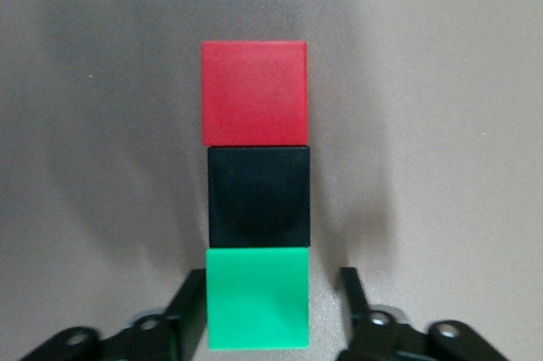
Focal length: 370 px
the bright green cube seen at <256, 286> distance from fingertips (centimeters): 4.6
